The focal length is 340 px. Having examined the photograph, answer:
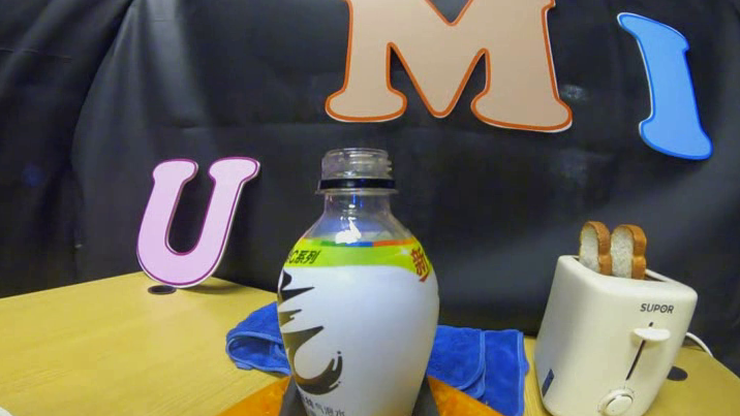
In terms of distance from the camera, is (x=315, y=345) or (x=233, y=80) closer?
(x=315, y=345)

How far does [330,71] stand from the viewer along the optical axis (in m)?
0.44

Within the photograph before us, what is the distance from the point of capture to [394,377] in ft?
0.29

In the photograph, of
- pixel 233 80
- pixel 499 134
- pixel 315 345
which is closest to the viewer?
pixel 315 345

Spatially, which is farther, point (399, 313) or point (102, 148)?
point (102, 148)

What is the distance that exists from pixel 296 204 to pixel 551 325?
1.253 ft

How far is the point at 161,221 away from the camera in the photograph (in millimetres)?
536

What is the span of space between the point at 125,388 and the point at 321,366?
27.2 centimetres

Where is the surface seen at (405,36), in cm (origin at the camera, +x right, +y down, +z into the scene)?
(4.9, -26.4, 39.0)

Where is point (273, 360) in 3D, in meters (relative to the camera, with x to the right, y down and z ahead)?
(-0.089, 0.158, 0.264)

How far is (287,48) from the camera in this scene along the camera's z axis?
0.47 metres

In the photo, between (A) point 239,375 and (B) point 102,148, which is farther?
(B) point 102,148

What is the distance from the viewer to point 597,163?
33.4 centimetres

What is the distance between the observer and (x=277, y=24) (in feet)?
1.55

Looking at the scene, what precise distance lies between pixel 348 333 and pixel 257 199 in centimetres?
46.0

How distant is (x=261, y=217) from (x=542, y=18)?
0.54 metres

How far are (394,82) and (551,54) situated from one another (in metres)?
0.21

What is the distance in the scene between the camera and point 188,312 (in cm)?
39.9

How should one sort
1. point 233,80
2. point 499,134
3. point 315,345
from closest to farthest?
point 315,345 < point 499,134 < point 233,80

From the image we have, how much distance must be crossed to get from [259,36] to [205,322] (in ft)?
1.74

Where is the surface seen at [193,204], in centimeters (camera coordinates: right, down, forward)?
(-33.8, -1.3, 57.1)

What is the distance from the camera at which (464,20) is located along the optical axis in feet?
1.20

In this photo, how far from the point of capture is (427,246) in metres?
0.42
